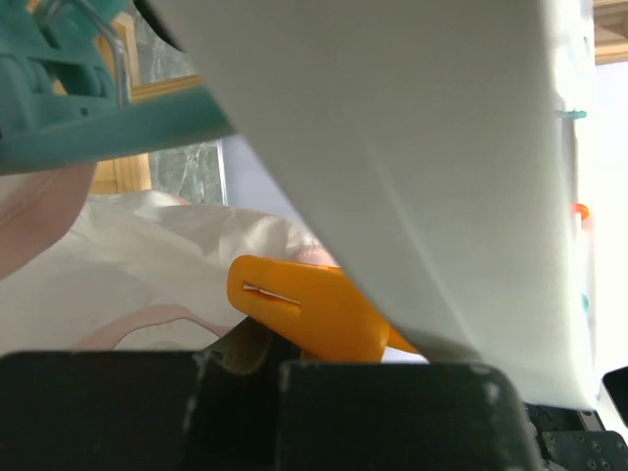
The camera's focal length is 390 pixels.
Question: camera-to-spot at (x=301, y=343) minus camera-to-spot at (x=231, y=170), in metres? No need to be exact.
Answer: -0.72

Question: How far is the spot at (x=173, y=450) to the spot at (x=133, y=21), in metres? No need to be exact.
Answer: 0.66

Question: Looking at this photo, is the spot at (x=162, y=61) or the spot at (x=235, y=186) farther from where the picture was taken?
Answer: spot at (x=235, y=186)

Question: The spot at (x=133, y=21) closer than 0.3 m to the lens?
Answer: no

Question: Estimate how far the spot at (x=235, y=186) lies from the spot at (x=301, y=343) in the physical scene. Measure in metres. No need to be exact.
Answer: 0.75

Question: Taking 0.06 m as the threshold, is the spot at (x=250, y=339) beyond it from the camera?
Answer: yes

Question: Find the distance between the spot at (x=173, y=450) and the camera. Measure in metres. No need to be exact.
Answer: 0.03

